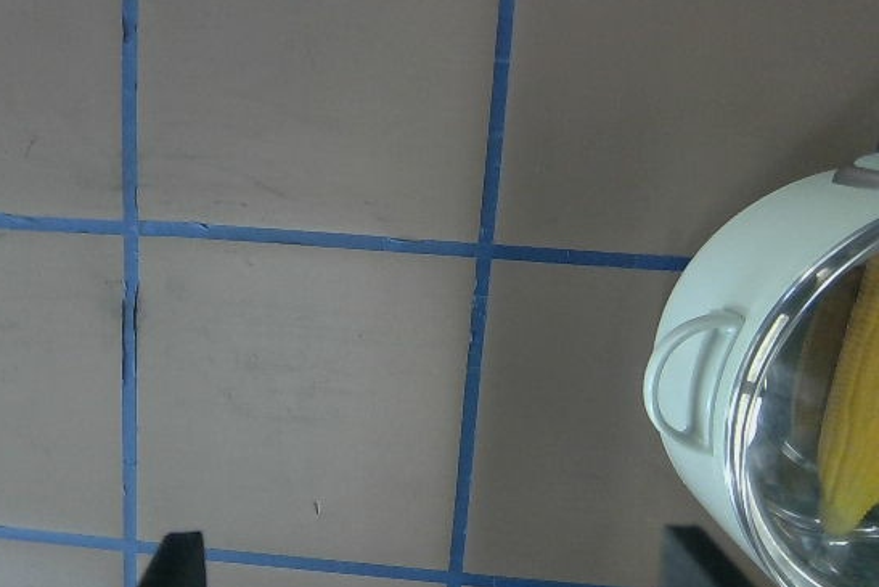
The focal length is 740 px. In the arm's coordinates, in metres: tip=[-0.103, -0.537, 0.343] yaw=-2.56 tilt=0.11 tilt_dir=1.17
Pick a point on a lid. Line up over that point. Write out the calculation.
Lid: at (802, 430)
Going straight down, the gripper lands at: (432, 280)
Offset right in the image ~ 0.217 m
Offset up in the image ~ -0.079 m
Image right, in the arm's axes = (cos(yaw), sin(yaw)) = (cos(-2.56), sin(-2.56)) = (-0.836, -0.549)
Image up, in the arm's axes = (-sin(yaw), cos(yaw)) = (0.549, -0.836)
Move = offset right * image right + offset up * image up = 0.217 * (-0.836, -0.549) + (-0.079) * (0.549, -0.836) = (-0.225, -0.053) m
Target = tip + move = (-0.103, -0.537) + (-0.225, -0.053) = (-0.328, -0.590) m
Distance to move = sqrt((-0.225)**2 + (-0.053)**2) = 0.231 m
Lined up already (within 0.02 m)? 0.231 >= 0.02, so no
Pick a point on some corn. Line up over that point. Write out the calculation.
Corn: at (849, 441)
Going straight down, the gripper lands at: (432, 280)
Offset right in the image ~ 0.236 m
Offset up in the image ~ -0.080 m
Image right, in the arm's axes = (cos(yaw), sin(yaw)) = (cos(-2.56), sin(-2.56)) = (-0.836, -0.549)
Image up, in the arm's axes = (-sin(yaw), cos(yaw)) = (0.549, -0.836)
Move = offset right * image right + offset up * image up = 0.236 * (-0.836, -0.549) + (-0.080) * (0.549, -0.836) = (-0.241, -0.063) m
Target = tip + move = (-0.103, -0.537) + (-0.241, -0.063) = (-0.344, -0.600) m
Distance to move = sqrt((-0.241)**2 + (-0.063)**2) = 0.249 m
Lined up already (within 0.02 m)? 0.249 >= 0.02, so no
